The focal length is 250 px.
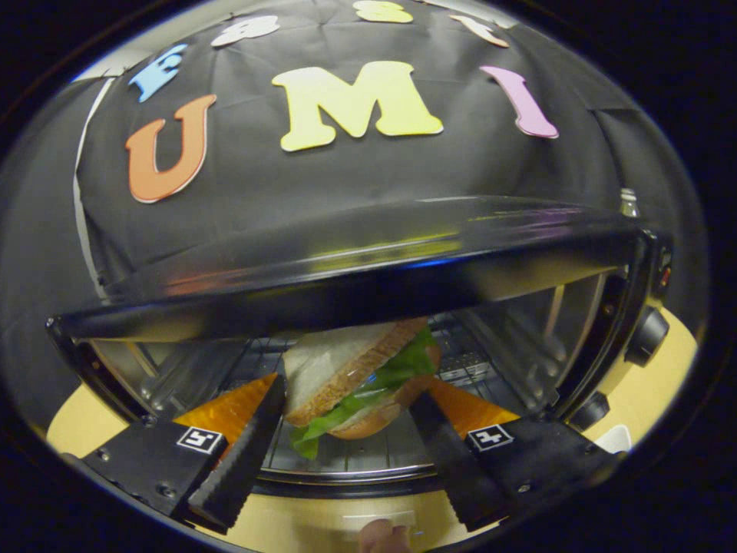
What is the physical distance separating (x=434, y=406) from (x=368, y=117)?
55.3 cm

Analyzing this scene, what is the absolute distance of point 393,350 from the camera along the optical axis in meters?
0.116

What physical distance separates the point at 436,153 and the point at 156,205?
0.611 m

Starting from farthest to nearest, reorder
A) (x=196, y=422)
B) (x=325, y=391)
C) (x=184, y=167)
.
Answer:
(x=184, y=167), (x=325, y=391), (x=196, y=422)

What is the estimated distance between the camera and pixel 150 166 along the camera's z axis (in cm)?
32.6

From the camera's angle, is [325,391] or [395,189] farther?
[395,189]

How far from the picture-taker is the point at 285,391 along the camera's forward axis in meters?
0.126

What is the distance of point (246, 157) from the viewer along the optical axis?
40.3 centimetres

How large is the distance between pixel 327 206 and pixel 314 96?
301 millimetres

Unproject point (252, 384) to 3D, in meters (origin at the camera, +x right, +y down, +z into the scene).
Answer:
(-0.065, 0.071, 0.119)

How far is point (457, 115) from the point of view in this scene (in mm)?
423

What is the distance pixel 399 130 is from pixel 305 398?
21.25 inches

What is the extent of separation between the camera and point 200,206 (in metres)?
0.398

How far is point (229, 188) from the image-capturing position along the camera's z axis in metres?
0.411

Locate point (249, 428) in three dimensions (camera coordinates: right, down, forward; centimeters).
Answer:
(-4.8, 7.4, 7.7)

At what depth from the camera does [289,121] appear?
1.344 ft

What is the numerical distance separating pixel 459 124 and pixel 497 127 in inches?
4.14

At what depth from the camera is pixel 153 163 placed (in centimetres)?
32.7

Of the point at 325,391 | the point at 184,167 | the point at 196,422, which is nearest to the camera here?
the point at 196,422

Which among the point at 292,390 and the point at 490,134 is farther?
the point at 490,134

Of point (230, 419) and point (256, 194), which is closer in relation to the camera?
point (230, 419)

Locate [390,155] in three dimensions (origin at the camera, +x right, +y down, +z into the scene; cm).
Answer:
(5.1, -28.0, 45.0)

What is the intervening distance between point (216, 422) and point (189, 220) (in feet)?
1.593
